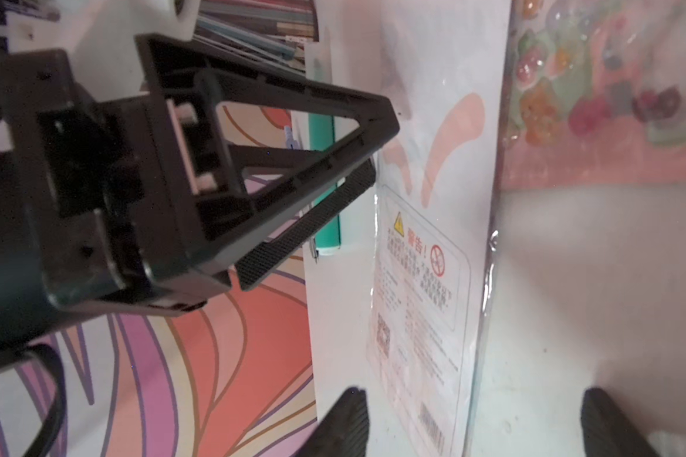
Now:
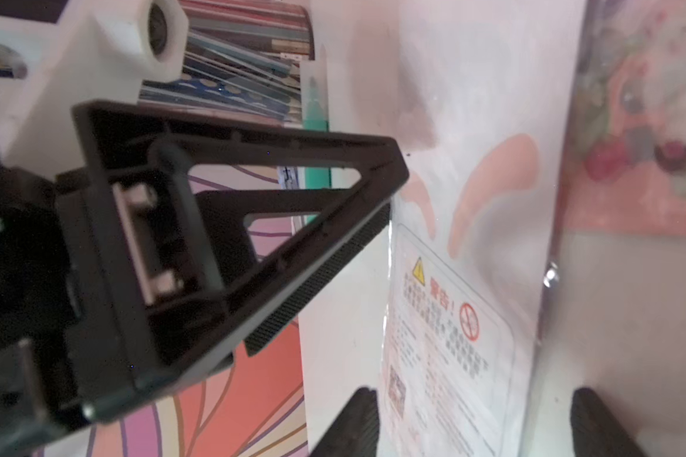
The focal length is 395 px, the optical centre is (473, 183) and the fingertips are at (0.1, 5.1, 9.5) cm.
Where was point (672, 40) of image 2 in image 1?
out of view
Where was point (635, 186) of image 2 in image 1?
[614, 138]
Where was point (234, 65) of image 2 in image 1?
[242, 48]
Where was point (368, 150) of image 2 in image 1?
[366, 104]
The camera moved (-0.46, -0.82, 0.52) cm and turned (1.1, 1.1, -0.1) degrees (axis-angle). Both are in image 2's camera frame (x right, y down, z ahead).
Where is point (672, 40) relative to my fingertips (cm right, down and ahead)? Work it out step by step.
Match in image 1: out of view, so can't triangulate
Estimated depth ≈ 7.8 cm
Right of the camera ≈ 3.9 cm
Down from the camera ≈ -2.6 cm
From the fingertips = (right, down, depth) - fingertips = (3.9, -2.6, 7.8) - (0.1, 5.1, 9.5) = (3.8, -7.7, -1.7) cm
Between the fingers? no
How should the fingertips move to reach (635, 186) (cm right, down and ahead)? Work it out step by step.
Match in image 1: (614, 138)
Lens distortion: small, but non-square pixels can throw off triangulation
Estimated depth ≈ 8.6 cm
Right of the camera = (x - centre x) · depth / focal length = (635 - 473) · 8.6 / 395 = 3.5 cm
Down from the camera = (y - centre y) · depth / focal length = (186 - 183) · 8.6 / 395 = 0.1 cm
From the fingertips = (right, down, depth) - fingertips = (3.5, 0.1, 8.6) - (0.1, 5.1, 9.5) = (3.4, -5.0, -0.9) cm
Between the fingers? no
